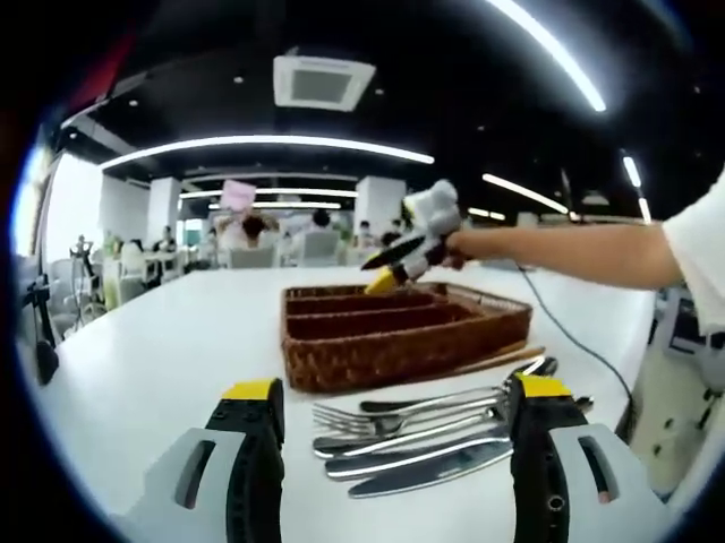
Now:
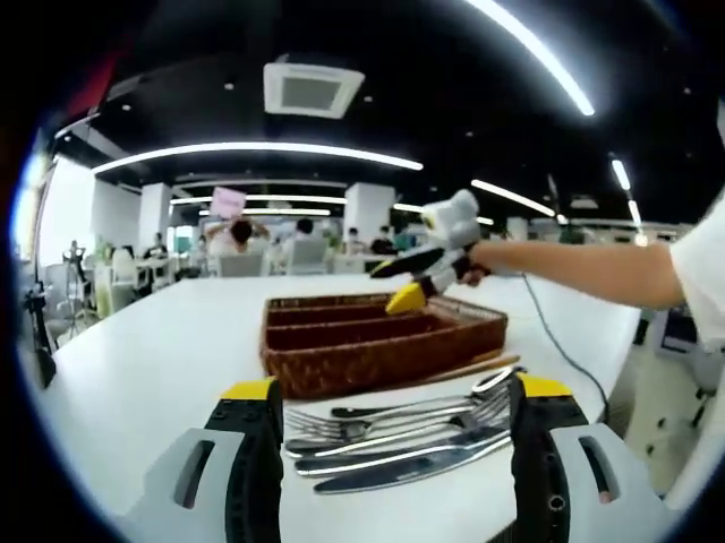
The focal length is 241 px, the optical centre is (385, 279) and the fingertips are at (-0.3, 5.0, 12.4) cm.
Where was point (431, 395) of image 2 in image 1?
[464, 387]
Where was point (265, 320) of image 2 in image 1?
[284, 310]
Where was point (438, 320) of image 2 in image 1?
[463, 310]
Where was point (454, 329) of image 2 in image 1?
[479, 320]
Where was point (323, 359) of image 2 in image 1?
[351, 349]
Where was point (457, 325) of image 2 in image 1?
[481, 315]
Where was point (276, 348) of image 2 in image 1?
[300, 338]
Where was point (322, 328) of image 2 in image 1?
[346, 317]
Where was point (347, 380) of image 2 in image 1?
[374, 372]
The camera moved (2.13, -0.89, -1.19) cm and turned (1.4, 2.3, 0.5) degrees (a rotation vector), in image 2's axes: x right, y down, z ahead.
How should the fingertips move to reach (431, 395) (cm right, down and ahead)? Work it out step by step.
In image 1: (464, 387)
Lens distortion: too large to triangulate
Depth by eye ≈ 22.1 cm
Right of the camera ≈ 4.7 cm
Down from the camera ≈ 11.9 cm
From the fingertips = (right, down, depth) − fingertips = (4.7, 11.9, 22.1) − (-0.3, 5.0, 12.4) = (5.0, 6.9, 9.7) cm
Between the fingers? no
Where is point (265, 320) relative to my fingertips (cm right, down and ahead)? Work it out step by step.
In image 1: (284, 310)
Lens distortion: small
With the camera's turn undone = (284, 310) rotated by (-1.4, -2.3, -0.5) degrees = (272, 318)
Disparity in x = 272 − 265 = 7 px, too small to triangulate
Depth by eye ≈ 28.4 cm
Right of the camera ≈ -15.7 cm
Down from the camera ≈ 5.5 cm
From the fingertips = (right, down, depth) − fingertips = (-15.7, 5.5, 28.4) − (-0.3, 5.0, 12.4) = (-15.4, 0.5, 16.0) cm
Between the fingers? no
